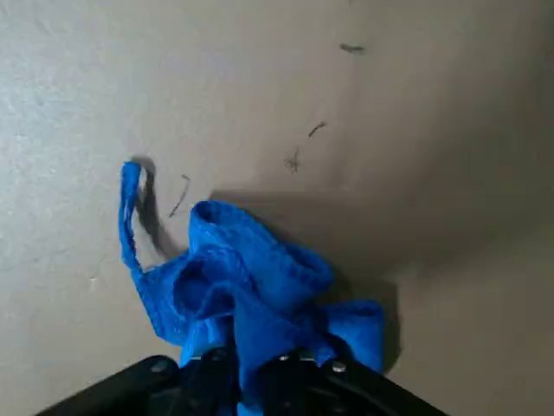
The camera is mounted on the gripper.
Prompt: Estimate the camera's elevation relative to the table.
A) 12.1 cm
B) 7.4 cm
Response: A) 12.1 cm

